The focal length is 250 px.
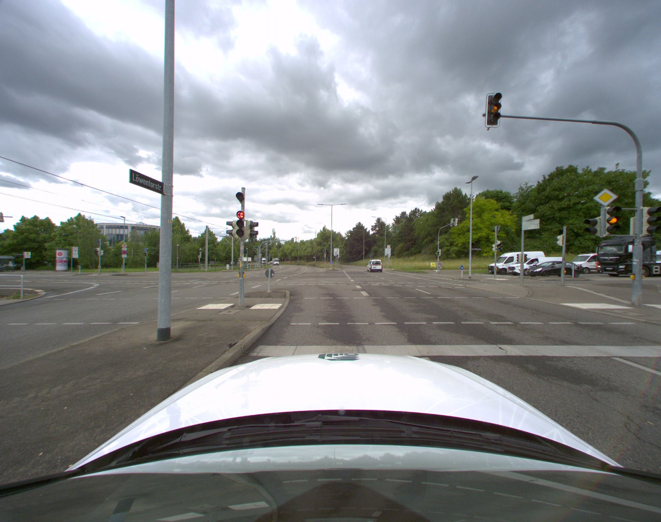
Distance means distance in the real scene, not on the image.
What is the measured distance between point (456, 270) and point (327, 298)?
102ft

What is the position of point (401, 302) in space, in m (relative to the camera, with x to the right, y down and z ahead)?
(2.41, 1.52, 8.94)

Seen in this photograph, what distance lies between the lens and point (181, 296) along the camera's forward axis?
11241 millimetres

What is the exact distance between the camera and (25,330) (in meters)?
5.62

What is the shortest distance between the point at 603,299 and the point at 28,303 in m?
21.5

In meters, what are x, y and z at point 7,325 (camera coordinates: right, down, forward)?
(-8.11, 1.62, 6.12)

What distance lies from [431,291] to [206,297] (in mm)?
10387

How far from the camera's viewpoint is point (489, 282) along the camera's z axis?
16702 millimetres

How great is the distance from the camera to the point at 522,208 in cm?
5337

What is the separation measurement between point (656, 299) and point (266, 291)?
14.8 meters

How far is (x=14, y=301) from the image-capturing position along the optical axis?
9.84 m

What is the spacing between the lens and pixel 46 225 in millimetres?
55025

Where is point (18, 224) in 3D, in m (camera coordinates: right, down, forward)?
(-67.83, -7.31, 53.06)

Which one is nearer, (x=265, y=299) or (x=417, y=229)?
(x=265, y=299)

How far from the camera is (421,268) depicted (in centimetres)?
3890

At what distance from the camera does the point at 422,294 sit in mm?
11038

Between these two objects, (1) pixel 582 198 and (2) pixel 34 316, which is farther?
(1) pixel 582 198

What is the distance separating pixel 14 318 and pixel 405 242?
72.0 meters

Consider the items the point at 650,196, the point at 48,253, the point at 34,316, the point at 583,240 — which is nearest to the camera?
the point at 34,316

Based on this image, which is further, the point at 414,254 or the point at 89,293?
the point at 414,254

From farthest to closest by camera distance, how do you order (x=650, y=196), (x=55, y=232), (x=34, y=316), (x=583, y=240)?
(x=55, y=232) > (x=650, y=196) > (x=583, y=240) > (x=34, y=316)

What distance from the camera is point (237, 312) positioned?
731cm

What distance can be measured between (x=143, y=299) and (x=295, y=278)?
12.6 m
